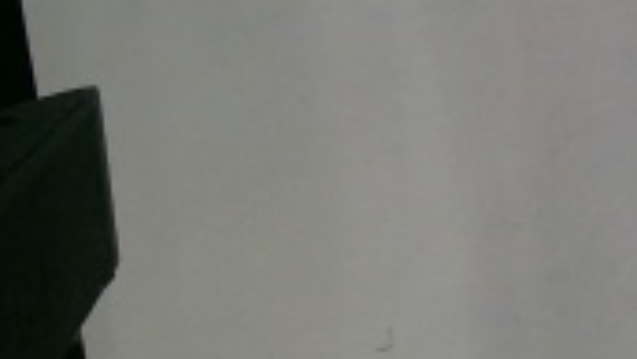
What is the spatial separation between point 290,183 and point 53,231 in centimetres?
18.0

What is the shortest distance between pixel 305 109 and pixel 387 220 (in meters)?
0.04

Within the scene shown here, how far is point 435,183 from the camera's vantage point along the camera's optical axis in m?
0.26

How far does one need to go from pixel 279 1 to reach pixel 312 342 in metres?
0.11

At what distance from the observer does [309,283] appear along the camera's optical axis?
0.881ft

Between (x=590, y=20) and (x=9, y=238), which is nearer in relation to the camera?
(x=9, y=238)

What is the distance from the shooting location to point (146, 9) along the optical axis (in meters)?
0.27

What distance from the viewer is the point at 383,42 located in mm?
254

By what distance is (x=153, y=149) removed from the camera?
0.888 feet

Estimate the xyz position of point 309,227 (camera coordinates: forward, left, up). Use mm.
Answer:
(266, 2, -15)

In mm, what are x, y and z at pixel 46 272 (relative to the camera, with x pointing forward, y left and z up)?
(85, 27, -9)

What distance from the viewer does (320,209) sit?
0.27 meters

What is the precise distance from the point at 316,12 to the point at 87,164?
0.569 feet

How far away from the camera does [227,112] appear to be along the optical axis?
0.27 meters

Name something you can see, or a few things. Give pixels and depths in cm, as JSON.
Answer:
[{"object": "white sheet", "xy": [457, 1], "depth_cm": 24.9}]

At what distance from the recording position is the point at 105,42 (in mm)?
269

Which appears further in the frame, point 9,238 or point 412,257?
point 412,257

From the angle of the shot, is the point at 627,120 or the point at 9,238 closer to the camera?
the point at 9,238
